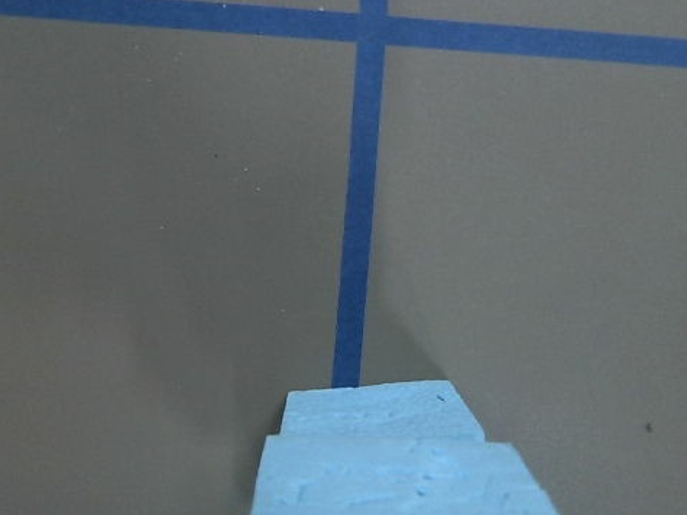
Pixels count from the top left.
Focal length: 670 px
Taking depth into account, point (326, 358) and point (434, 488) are 4.1 inches apart.
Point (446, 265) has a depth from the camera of 9.4 inches.
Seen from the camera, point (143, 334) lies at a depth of 9.3 inches.
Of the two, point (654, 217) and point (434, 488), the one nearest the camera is point (434, 488).
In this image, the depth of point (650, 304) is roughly 9.6 inches.
